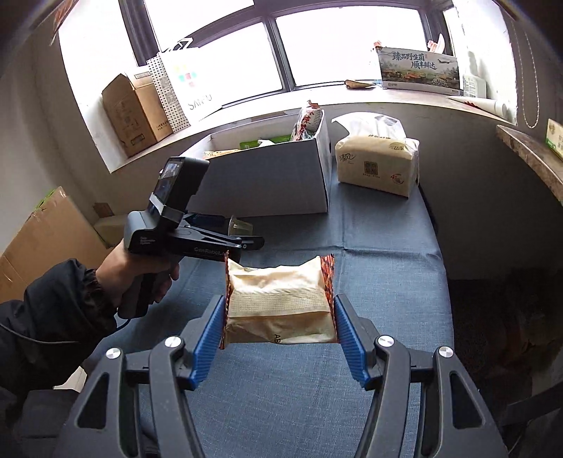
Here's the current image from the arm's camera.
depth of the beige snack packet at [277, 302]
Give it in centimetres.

Around 11.3 cm.

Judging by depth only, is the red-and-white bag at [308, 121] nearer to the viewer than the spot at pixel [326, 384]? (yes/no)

no

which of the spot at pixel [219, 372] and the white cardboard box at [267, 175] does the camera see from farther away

I'd go with the white cardboard box at [267, 175].

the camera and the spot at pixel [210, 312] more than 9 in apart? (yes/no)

no

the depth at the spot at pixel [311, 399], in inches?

Estimated at 6.1 in.

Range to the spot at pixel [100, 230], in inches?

Somewhere near 39.8 in.

